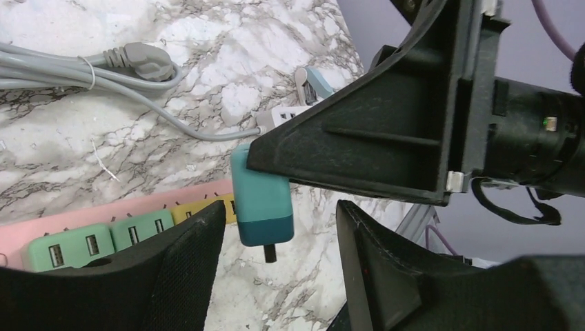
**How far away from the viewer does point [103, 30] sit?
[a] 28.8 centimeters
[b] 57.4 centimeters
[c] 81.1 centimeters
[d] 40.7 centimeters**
a

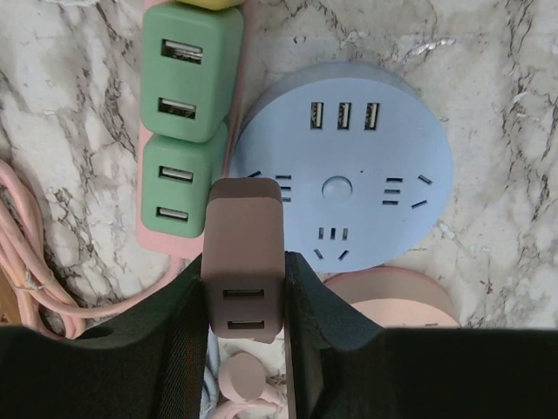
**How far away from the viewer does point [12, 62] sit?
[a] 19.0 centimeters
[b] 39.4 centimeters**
a

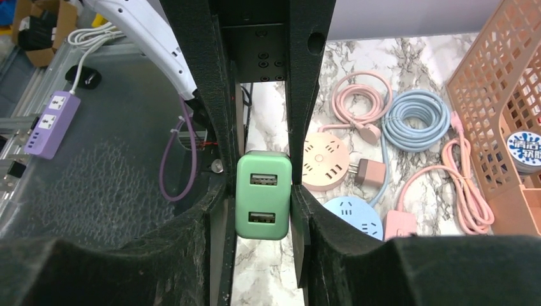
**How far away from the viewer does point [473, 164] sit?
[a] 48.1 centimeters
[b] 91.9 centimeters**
a

